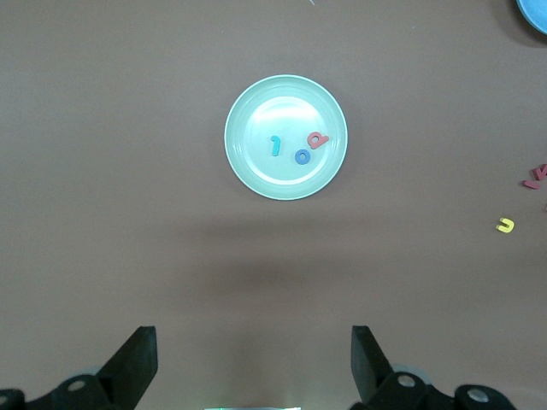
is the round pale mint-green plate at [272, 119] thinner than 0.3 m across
Yes.
